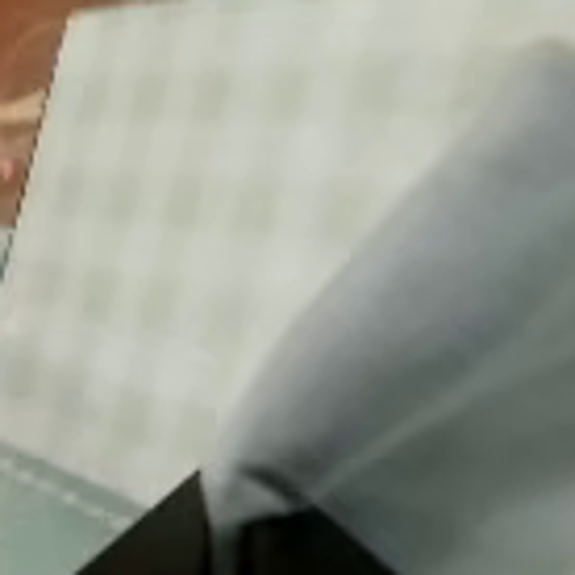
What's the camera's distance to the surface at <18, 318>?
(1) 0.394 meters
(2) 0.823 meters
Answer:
(2)
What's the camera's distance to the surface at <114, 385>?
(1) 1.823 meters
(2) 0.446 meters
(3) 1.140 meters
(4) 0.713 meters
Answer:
(4)
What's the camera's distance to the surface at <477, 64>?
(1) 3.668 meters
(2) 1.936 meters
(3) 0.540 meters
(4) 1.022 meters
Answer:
(3)
